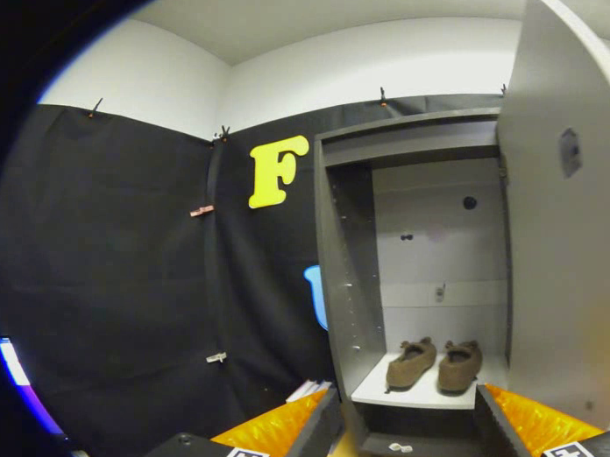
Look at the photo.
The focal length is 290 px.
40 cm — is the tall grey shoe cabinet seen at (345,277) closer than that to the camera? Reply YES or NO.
NO
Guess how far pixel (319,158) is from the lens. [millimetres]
619 mm
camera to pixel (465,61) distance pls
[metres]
0.926 m
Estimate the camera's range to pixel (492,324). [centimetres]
61.2 cm
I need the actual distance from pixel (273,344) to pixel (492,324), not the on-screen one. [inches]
32.6 in
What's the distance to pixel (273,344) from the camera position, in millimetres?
1073 mm
